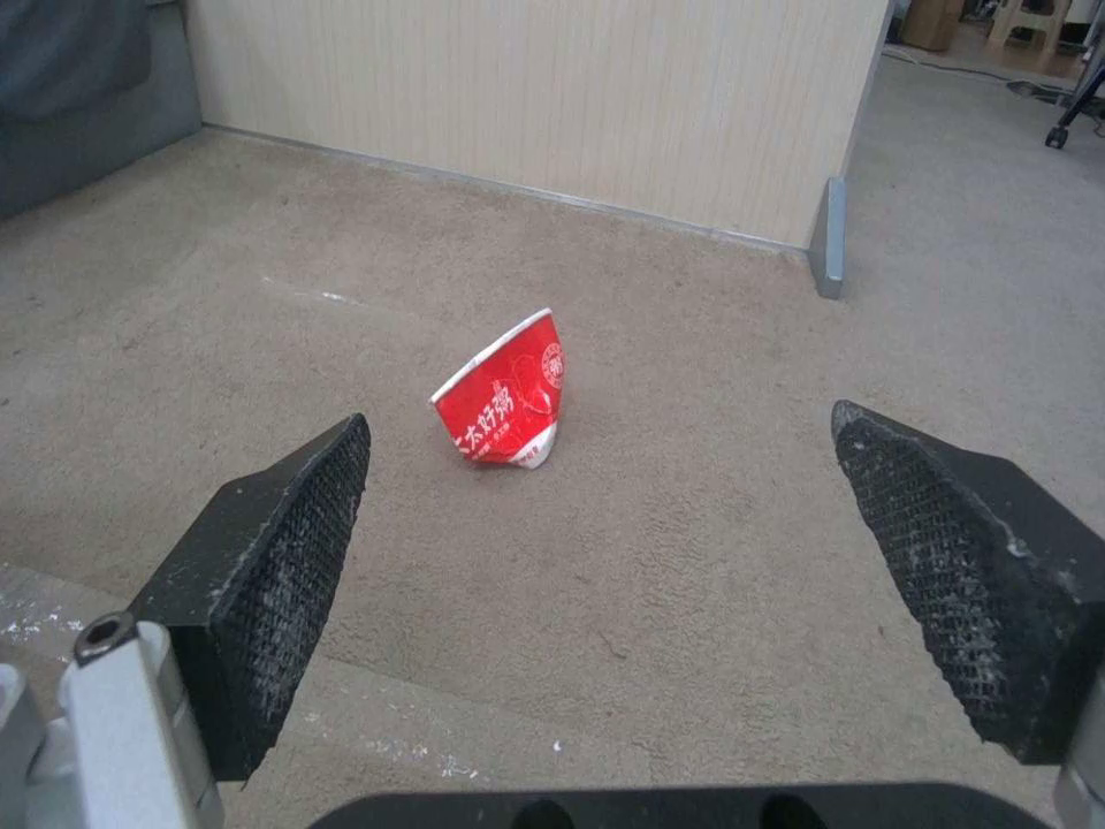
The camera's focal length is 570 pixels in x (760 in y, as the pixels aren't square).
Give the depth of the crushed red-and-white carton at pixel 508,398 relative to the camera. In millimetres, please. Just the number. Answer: 576
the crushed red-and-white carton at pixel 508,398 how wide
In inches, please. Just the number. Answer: 5.3
